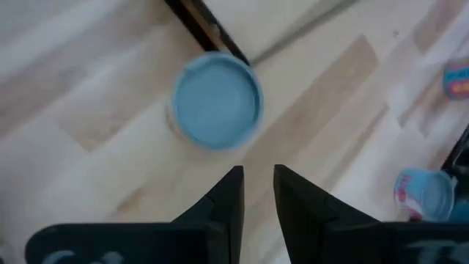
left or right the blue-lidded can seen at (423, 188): Right
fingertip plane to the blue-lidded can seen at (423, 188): 14.4 centimeters
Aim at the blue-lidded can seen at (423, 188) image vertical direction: Down
